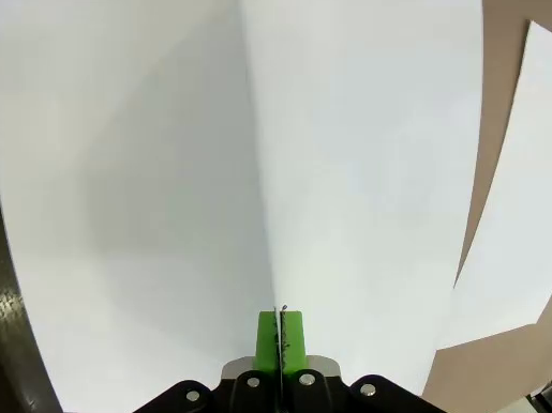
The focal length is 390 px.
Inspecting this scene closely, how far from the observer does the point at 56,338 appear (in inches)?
7.99

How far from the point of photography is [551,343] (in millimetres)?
480

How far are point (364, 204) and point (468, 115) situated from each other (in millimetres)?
97

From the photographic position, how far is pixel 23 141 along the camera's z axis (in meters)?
0.155

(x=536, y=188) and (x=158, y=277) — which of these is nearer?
(x=158, y=277)

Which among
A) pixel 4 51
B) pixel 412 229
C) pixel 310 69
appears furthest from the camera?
pixel 412 229

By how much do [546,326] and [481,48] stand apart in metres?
0.428

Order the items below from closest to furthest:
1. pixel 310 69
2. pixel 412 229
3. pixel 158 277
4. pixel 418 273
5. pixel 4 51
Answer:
pixel 4 51 < pixel 310 69 < pixel 158 277 < pixel 412 229 < pixel 418 273

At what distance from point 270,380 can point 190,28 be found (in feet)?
0.487

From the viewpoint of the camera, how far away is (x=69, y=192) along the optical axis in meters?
0.173

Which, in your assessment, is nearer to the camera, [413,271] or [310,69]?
[310,69]

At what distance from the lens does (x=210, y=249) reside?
0.694ft

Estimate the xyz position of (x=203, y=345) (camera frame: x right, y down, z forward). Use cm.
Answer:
(-4.8, 9.1, 24.0)

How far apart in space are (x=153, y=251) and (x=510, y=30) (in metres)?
0.277

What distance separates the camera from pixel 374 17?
0.607 feet

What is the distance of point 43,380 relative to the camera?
0.703ft

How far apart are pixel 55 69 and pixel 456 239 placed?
11.32 inches

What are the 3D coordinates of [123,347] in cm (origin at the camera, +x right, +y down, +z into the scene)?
(-9.7, 8.9, 22.1)

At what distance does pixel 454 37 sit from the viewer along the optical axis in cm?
20.8

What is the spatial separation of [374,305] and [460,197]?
0.103 m

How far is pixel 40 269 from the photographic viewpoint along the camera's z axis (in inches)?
7.21

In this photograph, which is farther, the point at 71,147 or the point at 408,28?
the point at 408,28

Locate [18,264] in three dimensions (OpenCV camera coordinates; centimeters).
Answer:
(-14.1, 3.0, 17.8)
